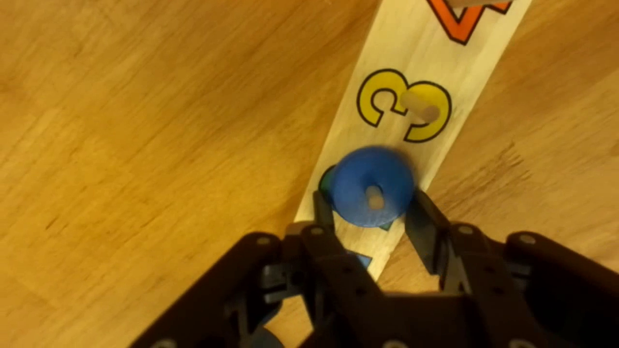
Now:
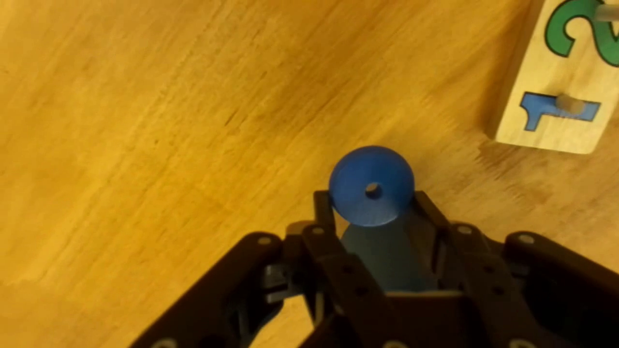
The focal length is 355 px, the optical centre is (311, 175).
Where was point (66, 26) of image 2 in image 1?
out of view
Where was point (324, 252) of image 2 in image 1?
on the gripper
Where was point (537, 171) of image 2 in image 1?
hidden
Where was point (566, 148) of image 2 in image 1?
hidden
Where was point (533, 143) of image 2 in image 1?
hidden
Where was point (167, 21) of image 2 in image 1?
out of view
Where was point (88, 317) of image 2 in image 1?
out of view
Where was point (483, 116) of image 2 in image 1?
hidden
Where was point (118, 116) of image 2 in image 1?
out of view
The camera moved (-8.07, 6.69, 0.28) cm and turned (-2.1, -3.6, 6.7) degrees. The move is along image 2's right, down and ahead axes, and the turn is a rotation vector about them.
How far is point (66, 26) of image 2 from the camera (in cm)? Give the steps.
In image 1: out of view, so can't triangulate
Depth ≈ 18.6 cm
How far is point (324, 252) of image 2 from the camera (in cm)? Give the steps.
In image 1: it moves with the camera, so can't triangulate
Depth ≈ 11.2 cm
